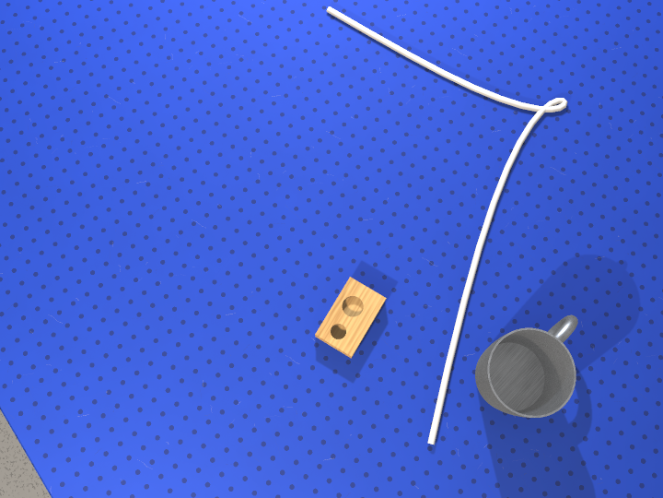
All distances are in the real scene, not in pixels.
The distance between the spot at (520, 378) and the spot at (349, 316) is 164 millimetres.
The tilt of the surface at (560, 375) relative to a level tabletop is 87 deg.
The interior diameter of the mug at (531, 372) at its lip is 69 millimetres.
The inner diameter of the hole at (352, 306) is 19 millimetres.
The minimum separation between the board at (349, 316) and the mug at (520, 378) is 98 millimetres.
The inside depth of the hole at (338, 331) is 10 millimetres.
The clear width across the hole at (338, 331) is 14 millimetres.
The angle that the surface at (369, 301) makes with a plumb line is 90 deg.
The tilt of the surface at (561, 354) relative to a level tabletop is 88 deg.
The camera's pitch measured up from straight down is 14 deg.
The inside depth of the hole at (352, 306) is 6 millimetres.
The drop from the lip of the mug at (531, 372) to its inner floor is 64 millimetres.
